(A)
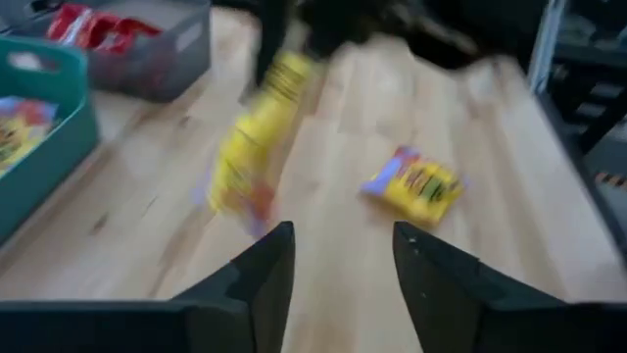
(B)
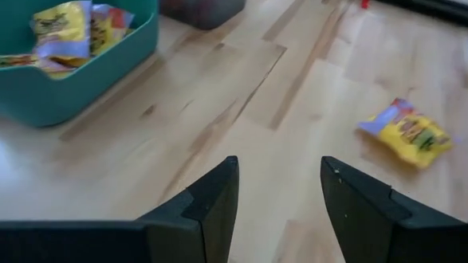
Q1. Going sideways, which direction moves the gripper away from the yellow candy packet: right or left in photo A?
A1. left

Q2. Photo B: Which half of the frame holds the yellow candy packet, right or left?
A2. right

